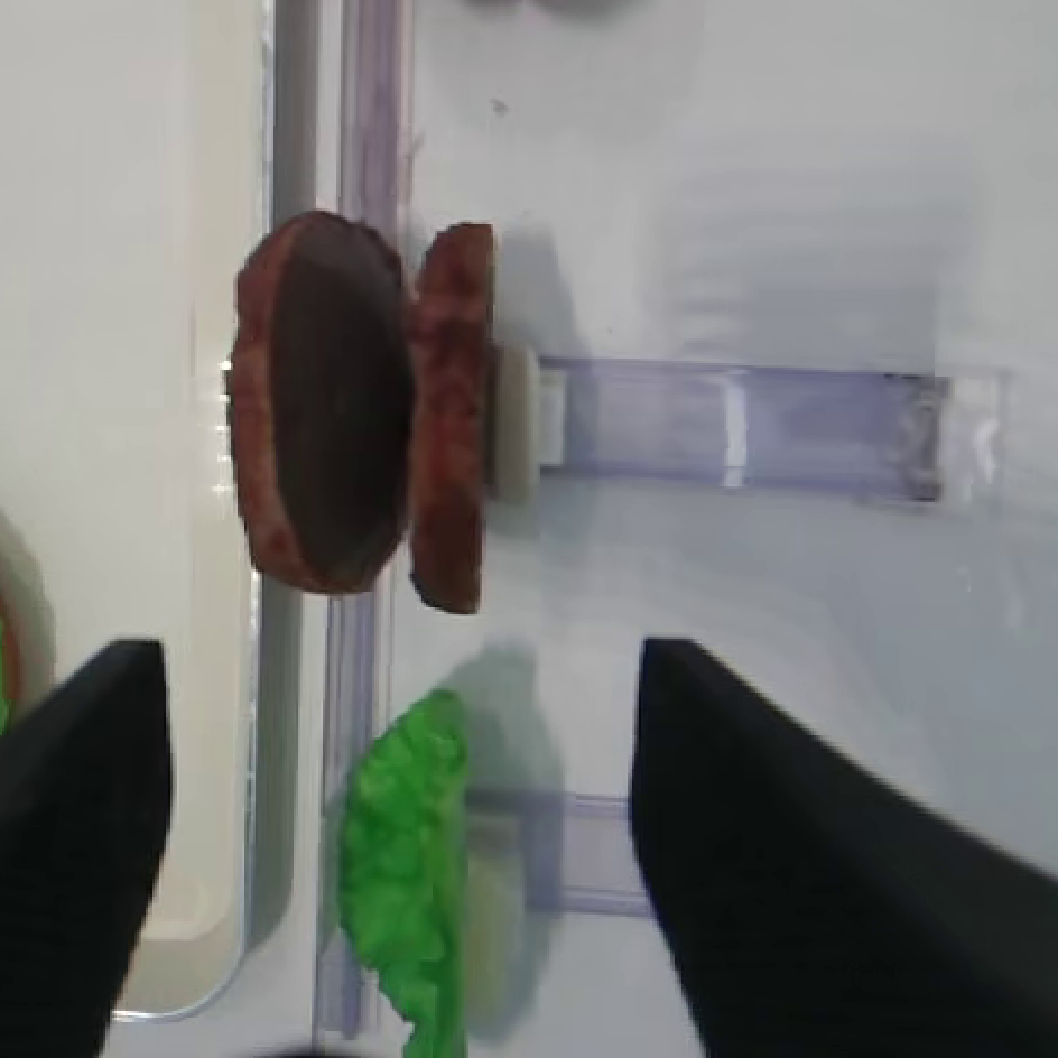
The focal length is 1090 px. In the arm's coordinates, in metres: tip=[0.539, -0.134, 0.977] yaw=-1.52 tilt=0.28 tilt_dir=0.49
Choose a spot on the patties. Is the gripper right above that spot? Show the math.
Patties: pixel (355, 411)
Spot straight below the gripper: (458, 545)
Error right in the picture ~ -0.027 m
Error up in the picture ~ 0.024 m
Picture right, in the arm's axes = (cos(yaw), sin(yaw)) = (cos(-1.52), sin(-1.52)) = (0.051, -0.999)
Picture up, in the arm's axes = (-sin(yaw), cos(yaw)) = (0.999, 0.051)
Move = error right * picture right + error up * picture up = -0.027 * (0.051, -0.999) + 0.024 * (0.999, 0.051) = (0.023, 0.028) m
Goal = tip + move = (0.539, -0.134) + (0.023, 0.028) = (0.562, -0.106) m
Length of the move = sqrt(0.023**2 + 0.028**2) = 0.036 m
Lined up (within 0.02 m)? 0.036 >= 0.02, so no
